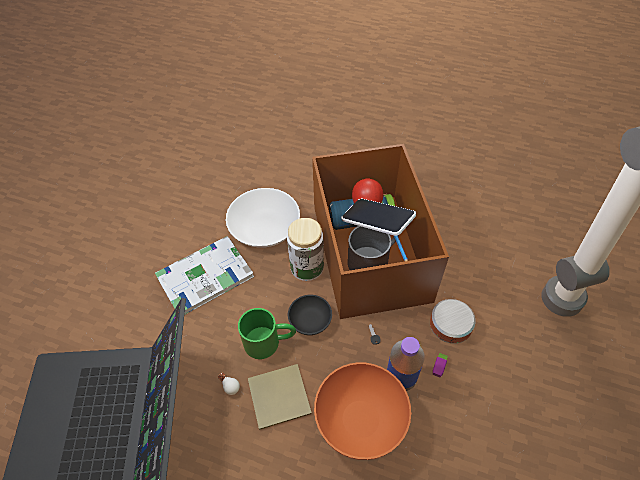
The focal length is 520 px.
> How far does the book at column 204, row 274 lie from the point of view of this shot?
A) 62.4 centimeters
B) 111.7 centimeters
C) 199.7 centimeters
B
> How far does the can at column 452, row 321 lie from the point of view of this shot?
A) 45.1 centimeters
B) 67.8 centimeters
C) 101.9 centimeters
C
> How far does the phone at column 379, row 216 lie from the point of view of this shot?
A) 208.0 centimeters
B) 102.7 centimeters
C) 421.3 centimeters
B
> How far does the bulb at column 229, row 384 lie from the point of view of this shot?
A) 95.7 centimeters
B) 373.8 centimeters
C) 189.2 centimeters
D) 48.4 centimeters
A
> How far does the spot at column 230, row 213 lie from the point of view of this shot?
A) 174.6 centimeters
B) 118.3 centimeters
B
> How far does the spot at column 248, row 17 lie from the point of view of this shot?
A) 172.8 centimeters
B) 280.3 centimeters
A
